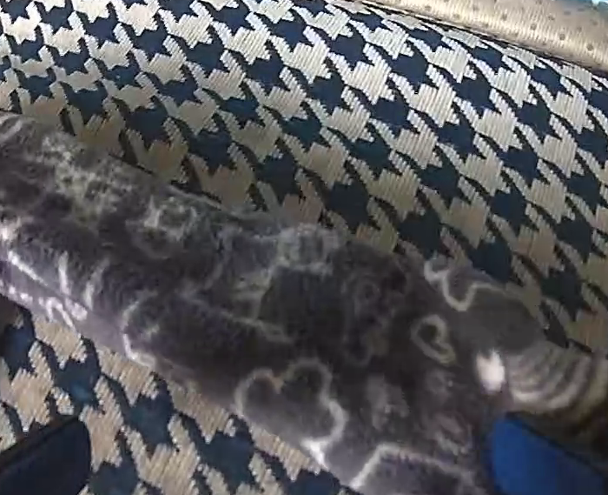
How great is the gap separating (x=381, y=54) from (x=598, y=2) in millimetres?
113

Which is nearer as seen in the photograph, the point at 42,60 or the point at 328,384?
the point at 328,384

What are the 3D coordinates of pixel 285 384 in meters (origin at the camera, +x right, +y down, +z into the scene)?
(-0.004, 0.027, 0.127)

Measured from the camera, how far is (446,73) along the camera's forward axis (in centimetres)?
23.3

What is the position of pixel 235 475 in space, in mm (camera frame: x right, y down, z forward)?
(-18, 60, 163)

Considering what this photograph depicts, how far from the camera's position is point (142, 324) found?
126 mm

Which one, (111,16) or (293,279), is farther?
(111,16)

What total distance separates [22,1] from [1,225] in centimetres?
17.6

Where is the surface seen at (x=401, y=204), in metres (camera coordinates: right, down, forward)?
(0.031, -0.014, 0.206)

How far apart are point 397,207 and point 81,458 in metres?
0.12

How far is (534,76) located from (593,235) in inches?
2.74

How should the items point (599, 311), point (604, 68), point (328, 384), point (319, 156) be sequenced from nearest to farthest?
point (328, 384) < point (599, 311) < point (319, 156) < point (604, 68)

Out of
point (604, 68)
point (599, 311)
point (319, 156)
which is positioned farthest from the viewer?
point (604, 68)

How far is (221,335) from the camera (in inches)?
5.04

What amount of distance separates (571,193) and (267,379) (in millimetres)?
139

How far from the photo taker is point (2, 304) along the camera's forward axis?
0.608ft

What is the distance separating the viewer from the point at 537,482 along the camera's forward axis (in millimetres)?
107

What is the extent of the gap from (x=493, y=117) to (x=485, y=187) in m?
0.03

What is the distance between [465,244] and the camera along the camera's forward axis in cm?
19.9

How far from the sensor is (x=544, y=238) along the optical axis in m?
0.20

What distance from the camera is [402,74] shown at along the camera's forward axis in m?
0.23

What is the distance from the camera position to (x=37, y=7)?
10.09 inches

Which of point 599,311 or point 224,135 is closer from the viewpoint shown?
point 599,311
